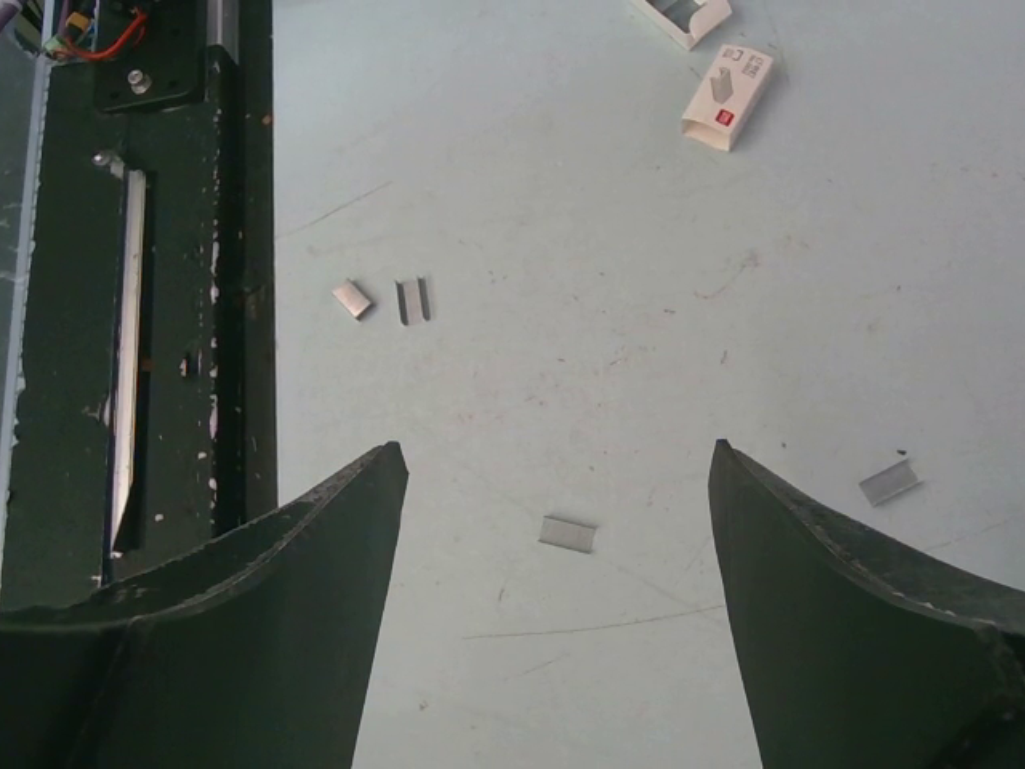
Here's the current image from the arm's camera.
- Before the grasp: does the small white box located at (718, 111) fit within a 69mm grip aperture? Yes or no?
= yes
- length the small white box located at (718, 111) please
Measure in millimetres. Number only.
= 57
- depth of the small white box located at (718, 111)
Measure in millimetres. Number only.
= 374
